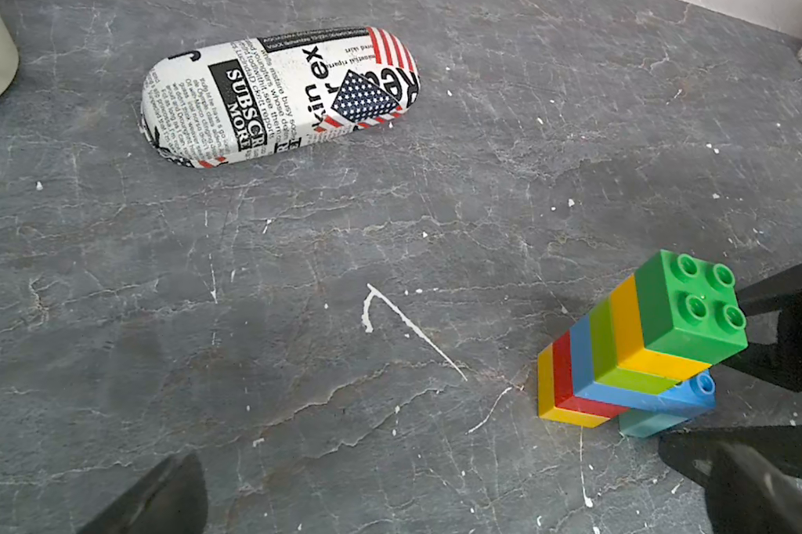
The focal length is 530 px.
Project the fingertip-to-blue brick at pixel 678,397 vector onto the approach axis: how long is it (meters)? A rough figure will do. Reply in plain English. The gripper's remaining advance to be level with the blue brick at pixel 678,397 is 0.11 m.
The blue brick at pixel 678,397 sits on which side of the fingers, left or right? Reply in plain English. Relative to my fingers, the blue brick at pixel 678,397 is on my right.
